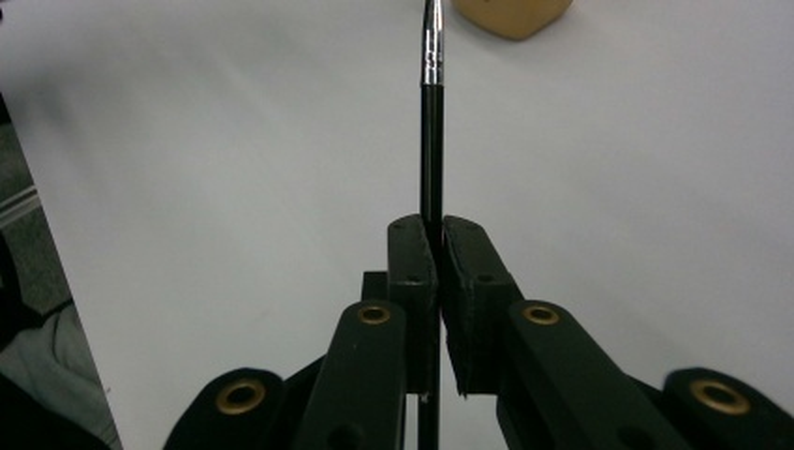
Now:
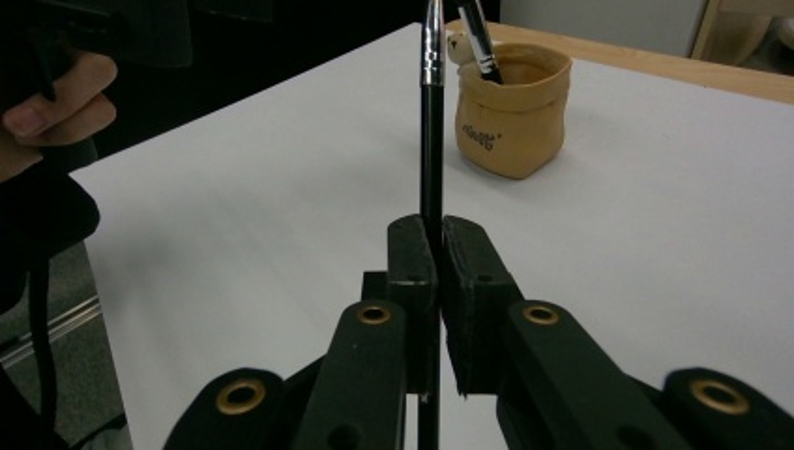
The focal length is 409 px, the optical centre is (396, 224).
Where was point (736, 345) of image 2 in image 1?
[736, 230]
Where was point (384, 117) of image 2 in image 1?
out of view
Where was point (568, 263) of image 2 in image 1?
[566, 138]
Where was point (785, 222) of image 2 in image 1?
out of view
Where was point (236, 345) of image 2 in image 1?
[189, 218]
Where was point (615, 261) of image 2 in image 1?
[618, 138]
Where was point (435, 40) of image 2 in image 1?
moved
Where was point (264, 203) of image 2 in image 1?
[218, 59]
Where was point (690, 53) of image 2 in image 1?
out of view
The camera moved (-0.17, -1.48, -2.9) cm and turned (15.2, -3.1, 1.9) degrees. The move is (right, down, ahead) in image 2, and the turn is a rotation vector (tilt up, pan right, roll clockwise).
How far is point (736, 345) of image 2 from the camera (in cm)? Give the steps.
Match in image 1: (736, 230)
Lens distortion: small
Without the rotation = (736, 230) rotated by (-15.2, 3.1, -1.9) degrees = (791, 332)
Parallax in x = 791 - 736 = 55 px
Pixels from centre = 791 - 396 = 395 px
Depth = (focal length * move right - pixels from centre * move ahead) / parallax = (409 * (-0.17) - 395 * (-2.9)) / 55 = (-69.53 - (-1145.5)) / 55 = 1075.97 / 55 = 19.6 cm
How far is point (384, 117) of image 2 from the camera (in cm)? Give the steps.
Match in image 1: out of view, so can't triangulate
Depth by eye: about 42.2 cm
